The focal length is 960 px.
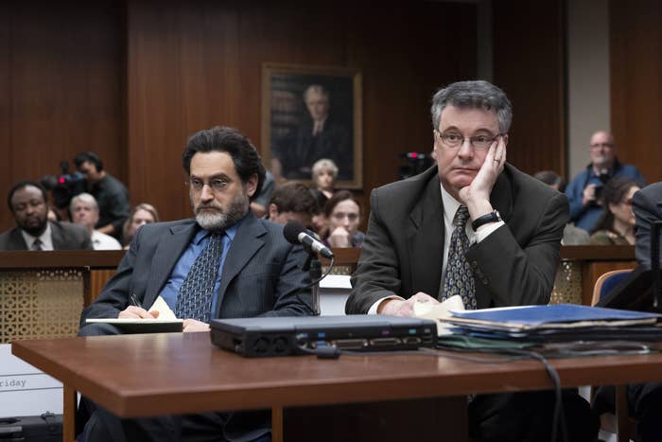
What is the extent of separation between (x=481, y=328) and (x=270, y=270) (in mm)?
1421

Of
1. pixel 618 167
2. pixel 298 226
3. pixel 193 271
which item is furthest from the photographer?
pixel 618 167

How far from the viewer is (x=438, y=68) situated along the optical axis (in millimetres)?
11695

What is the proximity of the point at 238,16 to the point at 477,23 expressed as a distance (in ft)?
9.83

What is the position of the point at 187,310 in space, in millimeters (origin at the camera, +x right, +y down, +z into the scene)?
(-447, 280, 3002)

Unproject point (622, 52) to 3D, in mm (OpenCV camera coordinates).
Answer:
(2795, -1613, 9211)

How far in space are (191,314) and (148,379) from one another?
1.62 m

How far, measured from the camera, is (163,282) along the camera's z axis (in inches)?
121

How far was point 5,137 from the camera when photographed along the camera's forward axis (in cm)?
1027

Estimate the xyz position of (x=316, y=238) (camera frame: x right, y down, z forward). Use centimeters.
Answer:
(-4, 4, 246)

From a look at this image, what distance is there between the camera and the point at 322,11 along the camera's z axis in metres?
11.2

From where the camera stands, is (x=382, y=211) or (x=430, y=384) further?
(x=382, y=211)

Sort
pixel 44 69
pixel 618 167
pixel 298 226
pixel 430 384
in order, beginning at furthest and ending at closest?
pixel 44 69, pixel 618 167, pixel 298 226, pixel 430 384

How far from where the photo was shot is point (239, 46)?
1079 cm

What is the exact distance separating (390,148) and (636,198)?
28.2ft

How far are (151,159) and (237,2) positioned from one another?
6.66 feet

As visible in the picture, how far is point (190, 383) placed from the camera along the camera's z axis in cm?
134

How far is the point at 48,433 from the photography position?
10.8ft

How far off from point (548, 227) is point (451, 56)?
9459mm

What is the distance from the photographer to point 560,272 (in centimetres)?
434

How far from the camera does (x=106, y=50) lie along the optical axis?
34.8ft

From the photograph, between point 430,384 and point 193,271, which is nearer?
point 430,384

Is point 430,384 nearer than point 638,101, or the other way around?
point 430,384
